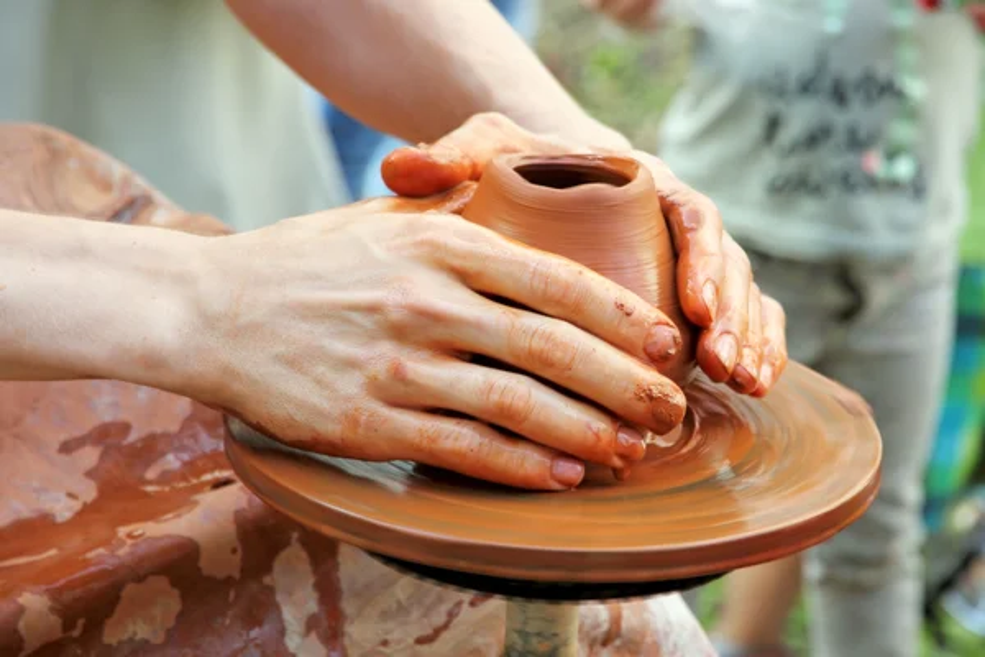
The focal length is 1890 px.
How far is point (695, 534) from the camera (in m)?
0.61
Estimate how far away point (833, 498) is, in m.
0.64
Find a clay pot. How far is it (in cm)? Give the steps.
Position in the image: (590, 225)
Edge pixels: (498, 158), (693, 327)
Apparent size = √((693 − 498)² + (327 − 158)²) = 258 px
True size ≈ 9.5 cm
Depth = focal length × true size / apparent size = 1890 × 9.5 / 258 = 69.6 cm
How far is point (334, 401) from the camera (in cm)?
64.1
